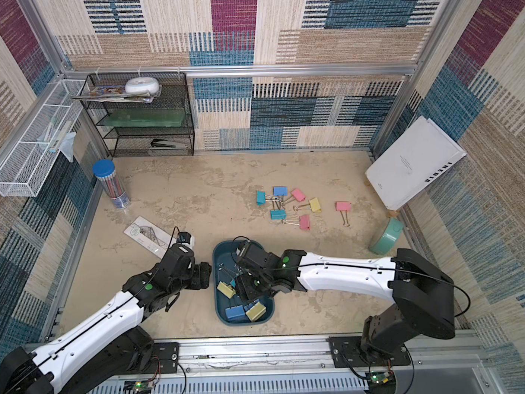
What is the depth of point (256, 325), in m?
0.799
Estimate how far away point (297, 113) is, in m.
1.129
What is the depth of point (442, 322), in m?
0.429
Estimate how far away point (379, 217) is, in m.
1.019
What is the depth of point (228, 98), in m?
1.073
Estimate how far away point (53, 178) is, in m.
0.910
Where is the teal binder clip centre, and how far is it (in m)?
(274, 215), 1.019 m
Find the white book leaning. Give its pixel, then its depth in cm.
(418, 158), 91.3 cm
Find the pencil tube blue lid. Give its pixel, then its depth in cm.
(104, 170), 90.7 cm
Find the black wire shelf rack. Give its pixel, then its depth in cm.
(140, 113), 108.5 cm
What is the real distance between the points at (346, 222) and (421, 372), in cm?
45.1
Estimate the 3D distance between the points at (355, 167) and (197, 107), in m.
0.692
